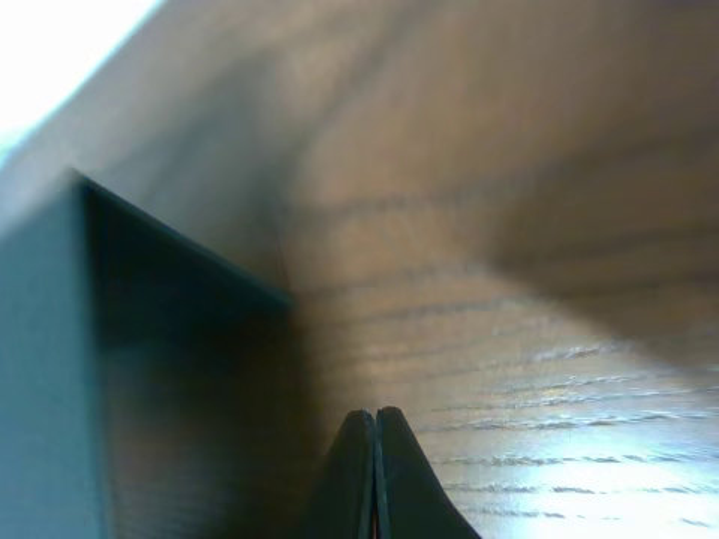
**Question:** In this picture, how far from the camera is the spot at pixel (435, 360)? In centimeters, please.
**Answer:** 13.5

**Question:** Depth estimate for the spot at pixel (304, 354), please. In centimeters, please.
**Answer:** 16.7

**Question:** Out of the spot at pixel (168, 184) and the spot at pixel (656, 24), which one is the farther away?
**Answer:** spot at pixel (168, 184)

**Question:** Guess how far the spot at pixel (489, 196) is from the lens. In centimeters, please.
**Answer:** 12.1

